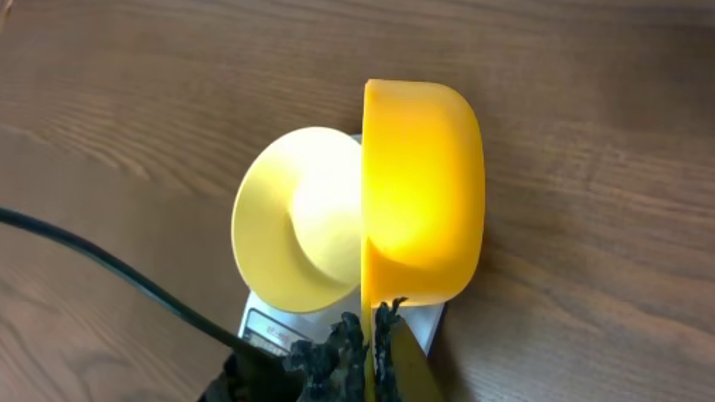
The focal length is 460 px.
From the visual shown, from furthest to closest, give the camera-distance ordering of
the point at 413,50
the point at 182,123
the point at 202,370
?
the point at 182,123
the point at 202,370
the point at 413,50

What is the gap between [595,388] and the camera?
0.269m

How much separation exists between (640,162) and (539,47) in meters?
0.106

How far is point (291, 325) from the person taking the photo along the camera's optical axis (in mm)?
353

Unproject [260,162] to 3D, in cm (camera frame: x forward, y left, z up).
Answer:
(31.9, 6.8, 2.7)

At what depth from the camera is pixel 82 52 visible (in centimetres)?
62.6

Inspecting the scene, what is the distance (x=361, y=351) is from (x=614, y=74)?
0.291m

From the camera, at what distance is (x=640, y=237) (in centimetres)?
27.2

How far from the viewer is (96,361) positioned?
1.597ft

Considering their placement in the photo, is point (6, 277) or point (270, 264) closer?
point (270, 264)

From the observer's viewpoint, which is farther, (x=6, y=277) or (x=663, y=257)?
(x=6, y=277)

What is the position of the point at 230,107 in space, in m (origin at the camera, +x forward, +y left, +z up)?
(0.463, 0.129, 0.095)

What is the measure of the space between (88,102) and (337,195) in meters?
0.448

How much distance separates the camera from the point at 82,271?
1.733 ft

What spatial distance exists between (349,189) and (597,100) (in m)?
0.176

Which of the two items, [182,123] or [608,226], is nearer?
[608,226]

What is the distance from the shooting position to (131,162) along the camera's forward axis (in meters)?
0.522

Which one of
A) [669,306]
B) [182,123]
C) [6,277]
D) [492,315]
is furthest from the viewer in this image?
[6,277]

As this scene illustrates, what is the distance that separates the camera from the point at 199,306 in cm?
43.1

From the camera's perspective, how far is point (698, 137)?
268mm

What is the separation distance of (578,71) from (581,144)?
5.2 cm

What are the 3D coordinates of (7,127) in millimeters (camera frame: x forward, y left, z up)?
(691, 535, 112)

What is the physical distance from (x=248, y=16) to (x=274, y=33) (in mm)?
47
